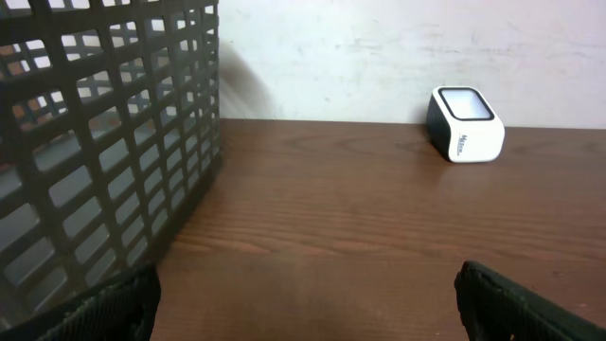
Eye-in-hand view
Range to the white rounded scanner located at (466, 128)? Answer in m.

0.454 m

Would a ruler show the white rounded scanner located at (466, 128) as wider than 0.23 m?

No

